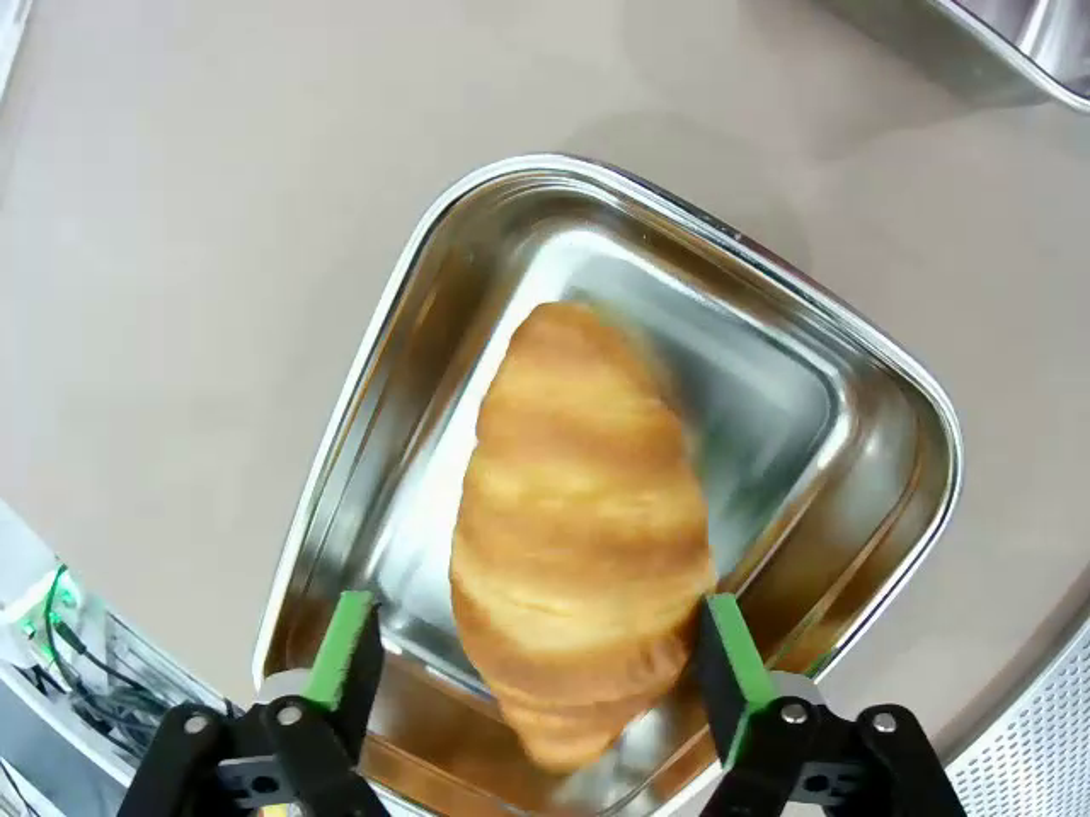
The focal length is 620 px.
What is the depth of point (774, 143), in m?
0.144
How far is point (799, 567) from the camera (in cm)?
16.1
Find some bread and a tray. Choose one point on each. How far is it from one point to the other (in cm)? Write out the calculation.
Bread: pixel (581, 560), depth ≈ 13.5 cm
Tray: pixel (826, 441), depth ≈ 16.3 cm
Difference across the image ≈ 7.6 cm
Depth difference = 16.3 - 13.5 = 2.8 cm
Total distance = √(difference across the image² + depth difference²) = √(7.6² + 2.8²) = 8.1 cm
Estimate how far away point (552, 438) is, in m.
0.138
